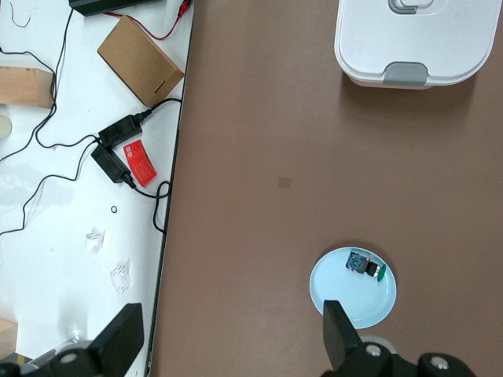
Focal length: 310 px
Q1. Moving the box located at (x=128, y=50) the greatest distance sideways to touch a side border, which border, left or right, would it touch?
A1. Right

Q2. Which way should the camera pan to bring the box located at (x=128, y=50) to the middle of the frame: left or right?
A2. Left

